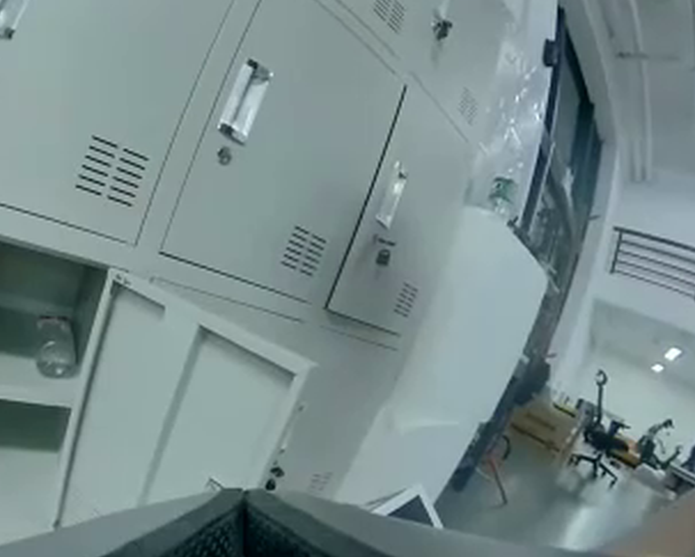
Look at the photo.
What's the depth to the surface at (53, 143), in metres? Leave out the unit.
0.265
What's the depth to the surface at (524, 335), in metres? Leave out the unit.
1.103
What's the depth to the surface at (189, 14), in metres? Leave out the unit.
0.338
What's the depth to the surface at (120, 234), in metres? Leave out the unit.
0.335
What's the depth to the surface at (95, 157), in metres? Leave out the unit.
0.299
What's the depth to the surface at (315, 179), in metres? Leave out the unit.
0.519
